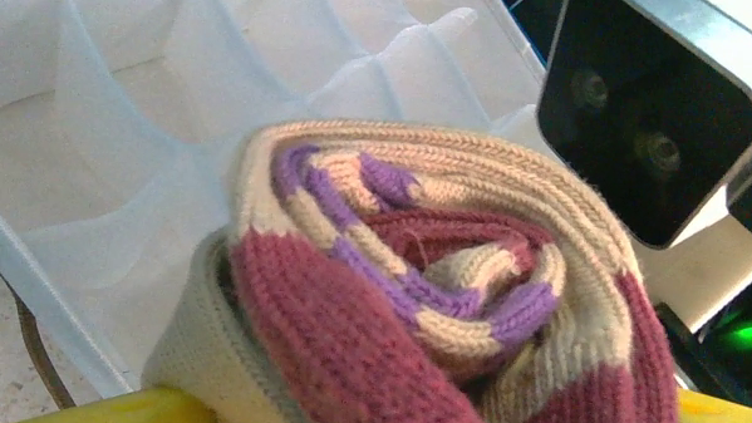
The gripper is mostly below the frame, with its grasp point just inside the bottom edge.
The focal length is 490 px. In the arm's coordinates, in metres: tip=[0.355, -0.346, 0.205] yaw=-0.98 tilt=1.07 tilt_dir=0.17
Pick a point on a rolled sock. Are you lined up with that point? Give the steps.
Rolled sock: pixel (440, 342)
Spot straight below the gripper: (408, 407)
Gap right in the image ≈ -0.022 m (measured parallel to the ground, though from here the point appears right of the landing spot)
Gap up in the image ≈ 0.003 m
Image right, in the arm's axes = (cos(yaw), sin(yaw)) = (cos(-0.98), sin(-0.98)) = (0.557, -0.830)
Image up, in the arm's axes = (-sin(yaw), cos(yaw)) = (0.830, 0.557)
Move = gap right · image right + gap up · image up = -0.022 · (0.557, -0.830) + 0.003 · (0.830, 0.557) = (-0.010, 0.020) m
New position = tip + move = (0.355, -0.346) + (-0.010, 0.020) = (0.345, -0.326) m
Distance to move = √((-0.010)² + 0.020²) = 0.022 m
Lined up (within 0.02 m)? 0.022 ≥ 0.02, so no
